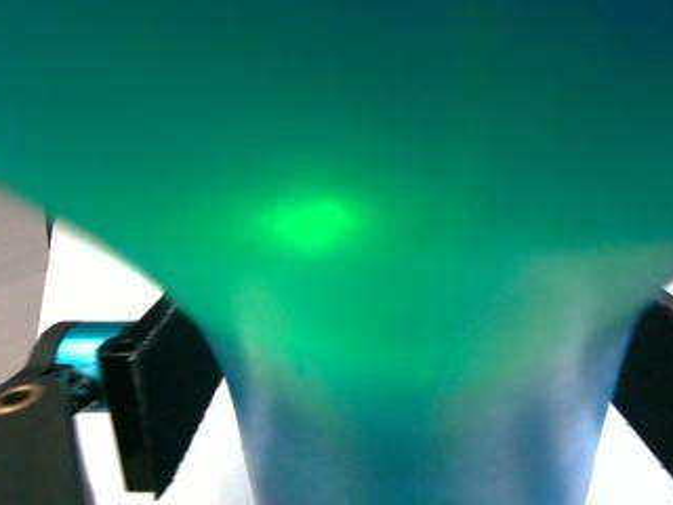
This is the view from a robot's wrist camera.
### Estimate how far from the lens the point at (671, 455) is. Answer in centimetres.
Approximately 7.1 cm.

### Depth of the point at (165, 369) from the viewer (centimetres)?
7.3 cm, roughly.

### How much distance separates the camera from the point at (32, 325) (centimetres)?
I'd say 115.5 cm.

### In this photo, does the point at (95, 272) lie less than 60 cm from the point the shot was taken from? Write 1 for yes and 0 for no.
1

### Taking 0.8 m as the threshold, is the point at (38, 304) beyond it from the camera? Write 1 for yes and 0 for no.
1

